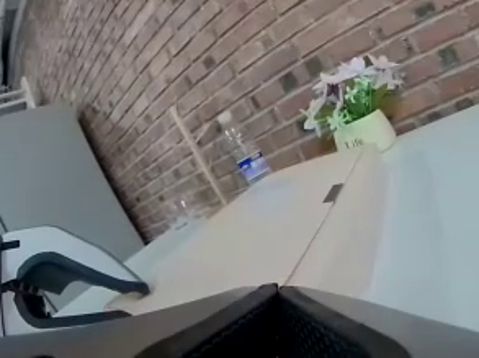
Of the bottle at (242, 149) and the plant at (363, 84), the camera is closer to the plant.
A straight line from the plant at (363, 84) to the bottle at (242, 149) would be 0.290 meters long.
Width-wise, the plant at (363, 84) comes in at 0.101 meters.
